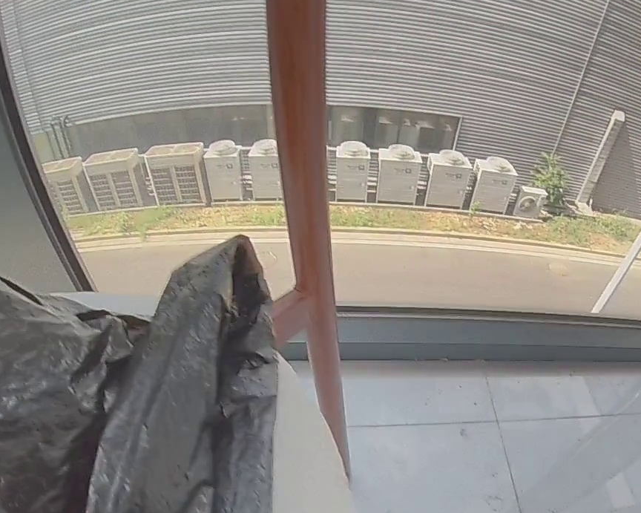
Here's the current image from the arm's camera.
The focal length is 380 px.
The spot at (499, 315) is how far from the camera? No need to be exact. Don't use digits.
Answer: Seven hundred nineteen millimetres.
What distance separates the spot at (377, 106) from the camera? No need to be exact. Don't use digits.
Answer: Five hundred forty millimetres.
Does the gap between the lens and the spot at (601, 263) exceed 1000 millimetres? Return a boolean.
Answer: False
